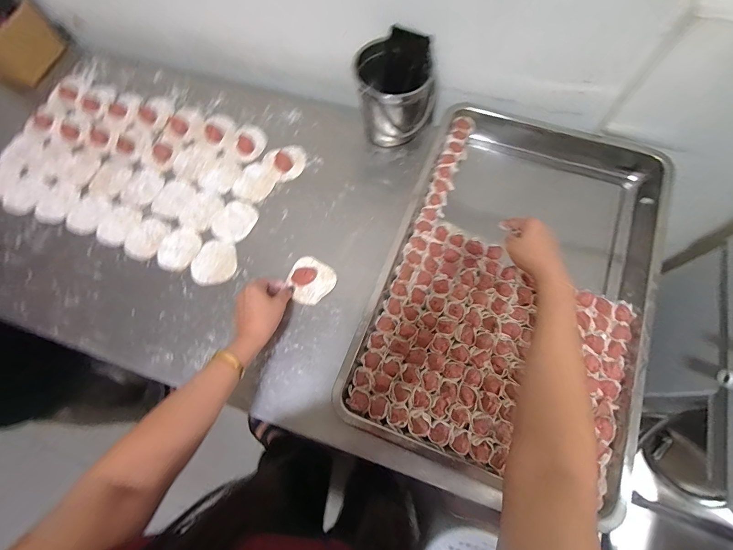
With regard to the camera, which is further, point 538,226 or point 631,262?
point 631,262

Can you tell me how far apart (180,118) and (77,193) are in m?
0.247

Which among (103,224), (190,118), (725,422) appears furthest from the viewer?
(190,118)

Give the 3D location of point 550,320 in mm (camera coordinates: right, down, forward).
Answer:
(199, 50, 383)

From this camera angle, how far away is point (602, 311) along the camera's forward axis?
20.79 inches

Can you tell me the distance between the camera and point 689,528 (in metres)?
0.773

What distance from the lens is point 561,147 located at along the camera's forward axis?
745mm

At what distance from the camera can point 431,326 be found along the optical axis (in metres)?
0.531

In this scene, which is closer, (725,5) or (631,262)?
(725,5)

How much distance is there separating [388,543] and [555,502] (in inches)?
37.47

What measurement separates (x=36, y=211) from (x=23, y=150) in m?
0.157

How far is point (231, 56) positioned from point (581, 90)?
0.762m

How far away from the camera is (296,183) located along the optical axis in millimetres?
669

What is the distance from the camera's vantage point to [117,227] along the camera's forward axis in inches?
26.11

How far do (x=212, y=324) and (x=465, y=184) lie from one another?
0.621m

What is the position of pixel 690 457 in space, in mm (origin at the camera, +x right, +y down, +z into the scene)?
(756, 425, 826)

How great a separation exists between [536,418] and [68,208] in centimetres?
84.9

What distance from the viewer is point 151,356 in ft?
1.887

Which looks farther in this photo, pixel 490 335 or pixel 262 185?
pixel 262 185

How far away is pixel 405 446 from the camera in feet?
1.606

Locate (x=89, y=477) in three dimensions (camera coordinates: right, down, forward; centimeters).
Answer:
(-24.2, 17.7, 30.9)

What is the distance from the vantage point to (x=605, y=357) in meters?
0.503

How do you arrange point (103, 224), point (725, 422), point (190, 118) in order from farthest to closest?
point (190, 118) > point (103, 224) > point (725, 422)
